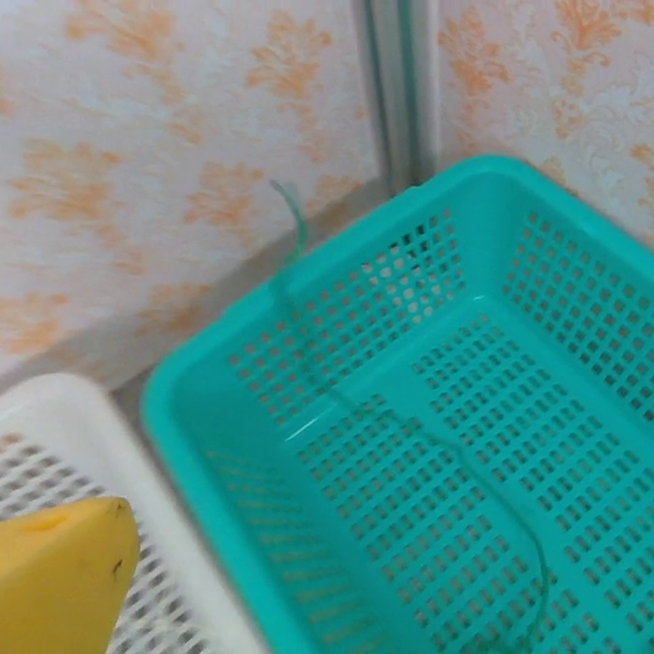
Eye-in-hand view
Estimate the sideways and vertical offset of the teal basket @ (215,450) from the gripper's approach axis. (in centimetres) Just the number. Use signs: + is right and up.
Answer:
[-9.7, -10.9]
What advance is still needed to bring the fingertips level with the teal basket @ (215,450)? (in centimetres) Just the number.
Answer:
15.2
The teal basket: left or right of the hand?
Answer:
left
